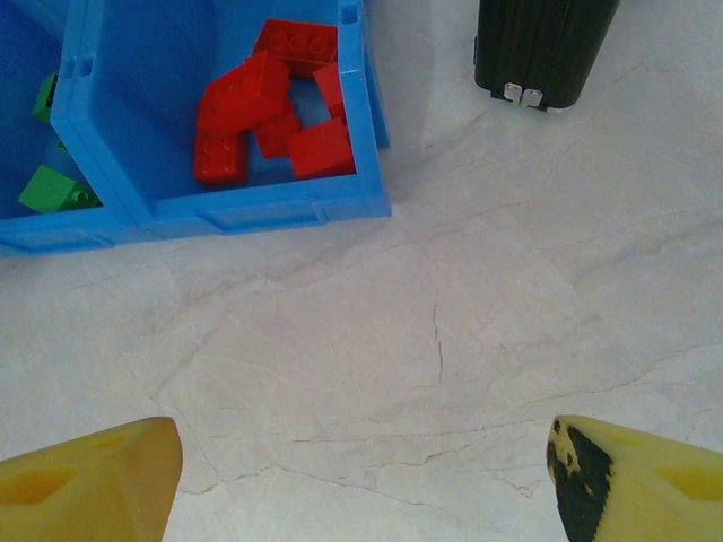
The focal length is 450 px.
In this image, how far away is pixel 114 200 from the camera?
0.26 m

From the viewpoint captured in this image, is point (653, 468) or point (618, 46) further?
point (618, 46)

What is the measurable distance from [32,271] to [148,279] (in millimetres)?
106

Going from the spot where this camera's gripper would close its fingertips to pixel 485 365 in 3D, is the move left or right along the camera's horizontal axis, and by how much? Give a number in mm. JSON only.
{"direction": "right", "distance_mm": 74}

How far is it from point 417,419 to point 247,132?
0.751ft

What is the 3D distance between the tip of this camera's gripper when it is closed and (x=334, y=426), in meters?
0.18

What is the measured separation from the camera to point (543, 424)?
24.4 centimetres

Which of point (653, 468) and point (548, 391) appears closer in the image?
point (653, 468)

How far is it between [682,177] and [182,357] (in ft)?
1.10

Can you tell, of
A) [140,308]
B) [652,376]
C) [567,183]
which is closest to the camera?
[652,376]

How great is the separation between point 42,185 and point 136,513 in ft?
1.06

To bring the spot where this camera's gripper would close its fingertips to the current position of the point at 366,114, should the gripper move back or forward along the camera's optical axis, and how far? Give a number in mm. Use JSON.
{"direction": "forward", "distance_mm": 116}

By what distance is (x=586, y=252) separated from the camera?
26.3 centimetres

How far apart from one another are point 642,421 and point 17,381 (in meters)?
0.41

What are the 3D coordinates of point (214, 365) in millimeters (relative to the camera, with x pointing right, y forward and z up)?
(-94, 293, -61)

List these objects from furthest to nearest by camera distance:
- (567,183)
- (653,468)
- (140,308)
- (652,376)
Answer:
(140,308) → (567,183) → (652,376) → (653,468)

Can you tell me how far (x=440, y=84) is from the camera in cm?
31.2

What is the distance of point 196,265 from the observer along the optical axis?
31.5cm

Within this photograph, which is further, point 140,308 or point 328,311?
point 140,308

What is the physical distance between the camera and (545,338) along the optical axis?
0.837 ft

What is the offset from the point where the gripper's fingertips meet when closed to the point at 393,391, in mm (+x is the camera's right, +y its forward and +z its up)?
(21, 172, -36)

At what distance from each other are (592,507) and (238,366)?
24.4 cm

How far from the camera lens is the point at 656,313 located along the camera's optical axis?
246 millimetres

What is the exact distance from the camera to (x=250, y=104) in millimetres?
280

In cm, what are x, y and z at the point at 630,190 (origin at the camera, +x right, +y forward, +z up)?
(16.6, 26.6, 5.0)

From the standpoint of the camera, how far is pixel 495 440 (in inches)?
9.71

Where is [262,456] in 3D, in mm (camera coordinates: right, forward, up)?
(-57, 271, -113)
